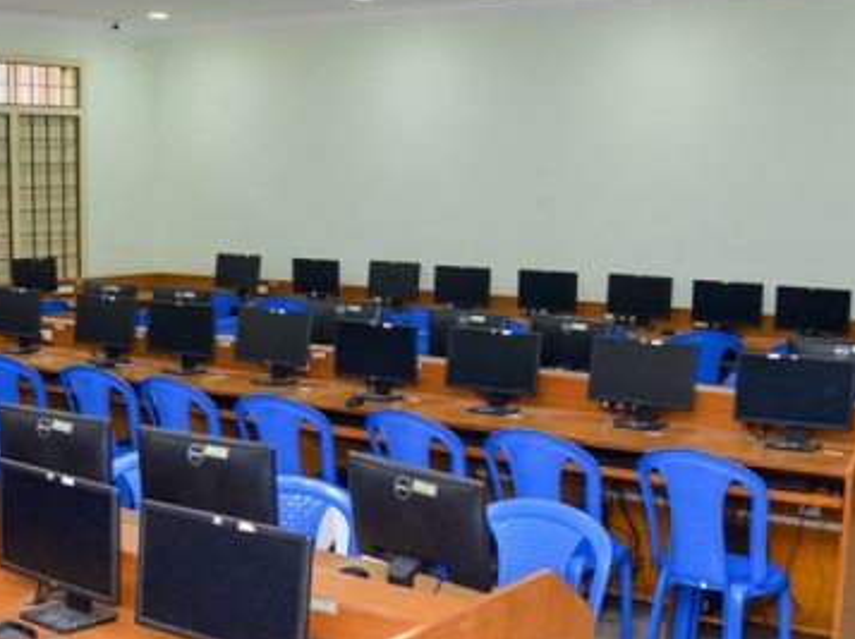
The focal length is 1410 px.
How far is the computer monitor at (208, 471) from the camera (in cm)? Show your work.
Opposite edges: (138, 462), (277, 487)
True size ≈ 37.7 cm
Apparent size = √((277 − 138)² + (487 − 462)²) = 141 px
Distance = focal length × true size ÷ apparent size = 1410 × 37.7 ÷ 141 = 377.0 cm
